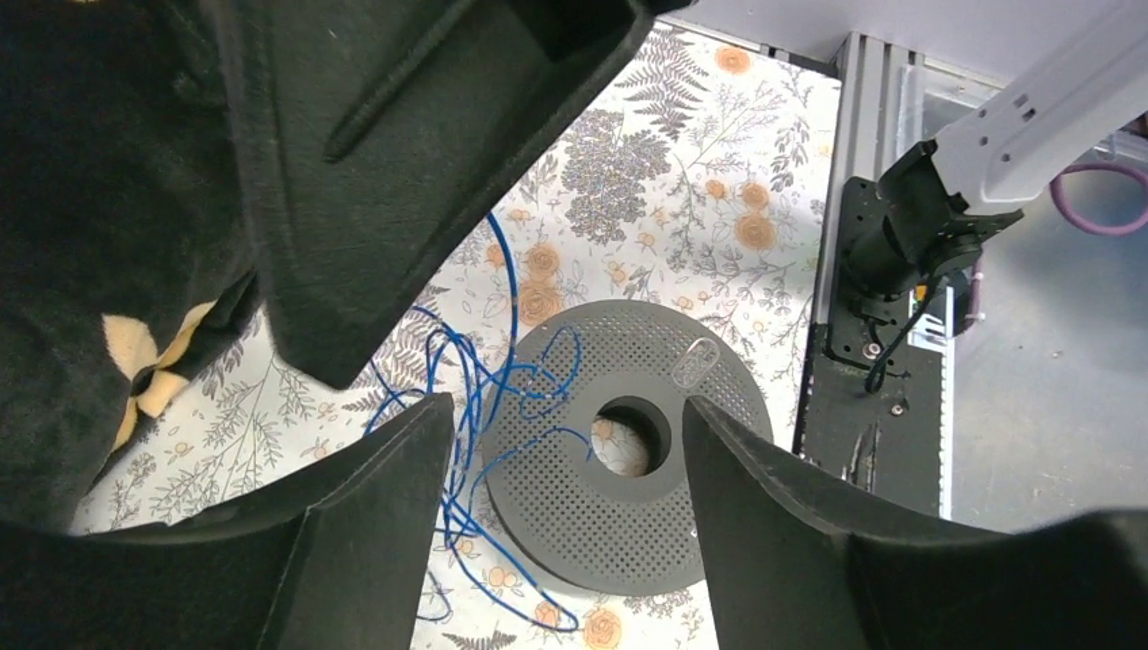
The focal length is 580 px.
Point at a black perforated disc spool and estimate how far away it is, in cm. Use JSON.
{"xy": [600, 524], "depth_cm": 36.7}
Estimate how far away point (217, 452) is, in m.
0.42
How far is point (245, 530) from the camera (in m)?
0.07
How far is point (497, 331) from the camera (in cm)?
47.9
